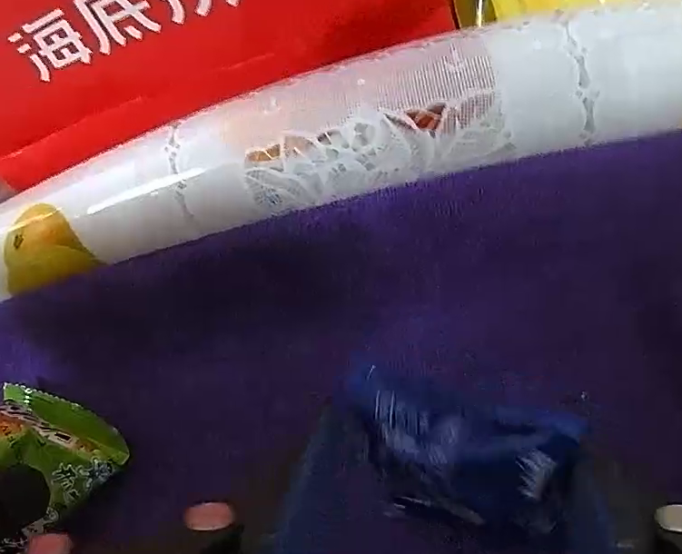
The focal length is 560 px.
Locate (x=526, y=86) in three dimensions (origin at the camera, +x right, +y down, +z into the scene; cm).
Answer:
(5.0, -5.4, 14.4)

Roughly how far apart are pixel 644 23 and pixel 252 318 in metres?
0.153

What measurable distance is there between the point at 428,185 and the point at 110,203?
0.103m

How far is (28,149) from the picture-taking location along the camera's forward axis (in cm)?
22.6

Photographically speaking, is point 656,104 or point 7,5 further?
point 7,5

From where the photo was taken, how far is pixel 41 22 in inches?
6.61

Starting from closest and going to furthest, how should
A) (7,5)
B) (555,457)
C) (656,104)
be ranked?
1. (555,457)
2. (656,104)
3. (7,5)

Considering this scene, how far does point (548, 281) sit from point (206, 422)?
119 mm

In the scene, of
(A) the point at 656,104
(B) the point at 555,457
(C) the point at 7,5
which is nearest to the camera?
(B) the point at 555,457

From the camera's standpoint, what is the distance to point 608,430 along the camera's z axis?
0.137 m

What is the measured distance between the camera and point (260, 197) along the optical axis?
6.55 inches

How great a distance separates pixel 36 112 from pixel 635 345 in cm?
24.0

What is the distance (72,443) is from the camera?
17.0 cm

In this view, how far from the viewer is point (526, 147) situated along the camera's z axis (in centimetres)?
15.0

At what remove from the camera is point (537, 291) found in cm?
15.4

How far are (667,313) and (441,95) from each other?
0.286ft

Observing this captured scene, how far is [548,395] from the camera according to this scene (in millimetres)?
146

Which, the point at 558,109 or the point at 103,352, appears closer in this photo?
the point at 558,109

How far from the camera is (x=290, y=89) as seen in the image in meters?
0.162

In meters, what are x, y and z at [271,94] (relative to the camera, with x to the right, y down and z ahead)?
(-0.023, -0.055, 0.164)

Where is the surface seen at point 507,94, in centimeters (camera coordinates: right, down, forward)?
(4.5, -5.1, 14.5)

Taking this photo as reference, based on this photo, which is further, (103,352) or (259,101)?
(103,352)

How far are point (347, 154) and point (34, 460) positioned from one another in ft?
0.459
